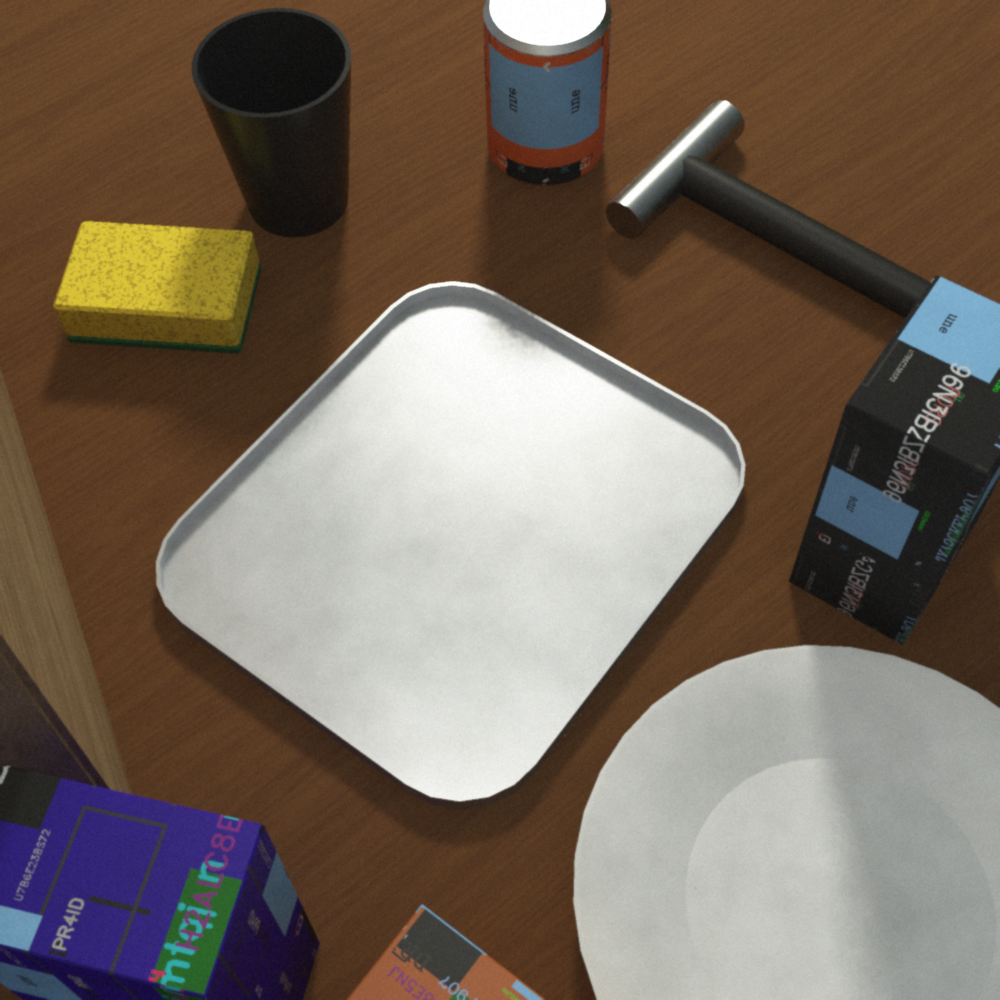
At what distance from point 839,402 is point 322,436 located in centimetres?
29.0

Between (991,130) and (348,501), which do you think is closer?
(348,501)

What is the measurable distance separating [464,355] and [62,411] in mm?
230

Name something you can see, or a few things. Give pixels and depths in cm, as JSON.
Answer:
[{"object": "sponge", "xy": [159, 287], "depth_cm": 80.5}, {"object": "box", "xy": [909, 465], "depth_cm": 60.6}]

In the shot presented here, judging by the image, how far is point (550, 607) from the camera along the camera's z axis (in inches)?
28.60

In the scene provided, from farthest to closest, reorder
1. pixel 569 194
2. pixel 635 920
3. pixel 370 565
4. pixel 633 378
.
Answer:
pixel 569 194, pixel 633 378, pixel 370 565, pixel 635 920

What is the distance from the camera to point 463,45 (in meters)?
0.957

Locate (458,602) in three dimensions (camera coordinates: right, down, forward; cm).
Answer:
(-2.1, 5.3, 72.9)

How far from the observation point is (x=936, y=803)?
0.667m

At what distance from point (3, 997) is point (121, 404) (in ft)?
1.066

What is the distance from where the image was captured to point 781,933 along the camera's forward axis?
63.6cm

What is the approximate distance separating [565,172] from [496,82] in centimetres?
7.4

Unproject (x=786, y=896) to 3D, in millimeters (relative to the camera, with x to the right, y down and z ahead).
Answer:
(130, 180, 645)

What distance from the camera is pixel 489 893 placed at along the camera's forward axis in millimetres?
652

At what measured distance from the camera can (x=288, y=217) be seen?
84.9cm

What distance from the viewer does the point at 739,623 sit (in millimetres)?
723

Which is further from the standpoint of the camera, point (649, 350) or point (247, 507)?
point (649, 350)

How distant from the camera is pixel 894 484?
0.622 m
